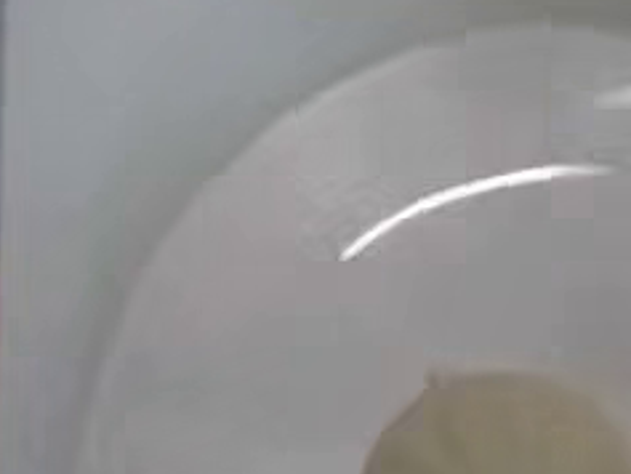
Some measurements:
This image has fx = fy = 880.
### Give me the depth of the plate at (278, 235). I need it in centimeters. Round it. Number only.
29

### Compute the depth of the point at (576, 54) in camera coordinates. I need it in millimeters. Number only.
276

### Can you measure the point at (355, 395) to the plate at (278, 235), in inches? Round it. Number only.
2

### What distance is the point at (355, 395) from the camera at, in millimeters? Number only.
294

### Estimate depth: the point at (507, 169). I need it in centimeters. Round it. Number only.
29

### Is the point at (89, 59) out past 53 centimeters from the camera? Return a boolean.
False

